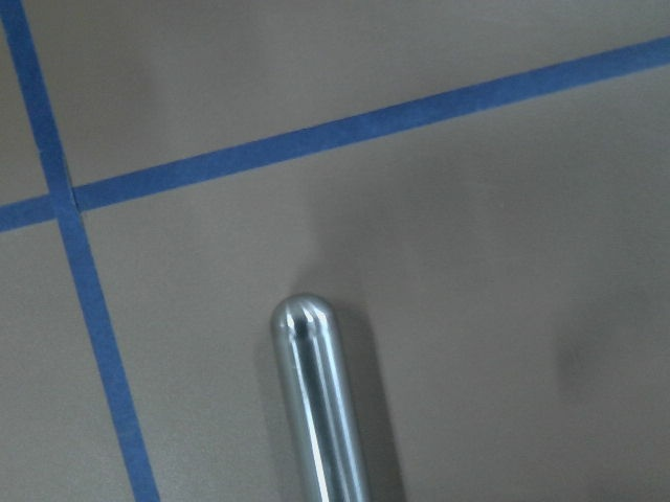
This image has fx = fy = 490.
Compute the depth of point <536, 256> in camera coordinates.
17.9 cm

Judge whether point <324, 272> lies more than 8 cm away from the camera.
yes

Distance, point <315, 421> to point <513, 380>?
7.6 cm

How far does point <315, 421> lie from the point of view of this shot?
16.9 cm

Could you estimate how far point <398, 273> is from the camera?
18.2 cm

